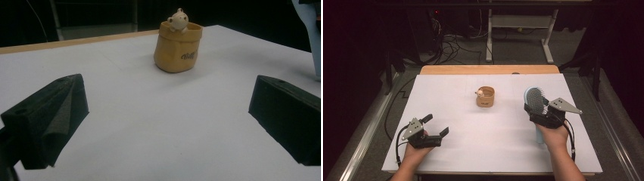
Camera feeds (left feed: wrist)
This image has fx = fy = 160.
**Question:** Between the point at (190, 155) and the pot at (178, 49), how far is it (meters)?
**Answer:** From the pot at (178, 49) to the point at (190, 155) it is 0.176 m.

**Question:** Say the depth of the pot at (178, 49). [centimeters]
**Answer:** The pot at (178, 49) has a depth from the camera of 27.6 cm.

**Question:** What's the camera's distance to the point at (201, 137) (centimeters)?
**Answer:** From the viewpoint of this photo, the point at (201, 137) is 18.5 cm away.

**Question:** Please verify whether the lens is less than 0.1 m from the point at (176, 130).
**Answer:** no

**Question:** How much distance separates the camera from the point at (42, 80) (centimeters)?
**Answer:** The estimated depth of the point at (42, 80) from the camera is 24.7 cm.

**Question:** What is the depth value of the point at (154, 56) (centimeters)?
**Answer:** Along the camera's viewing axis, the point at (154, 56) is 31.1 cm out.

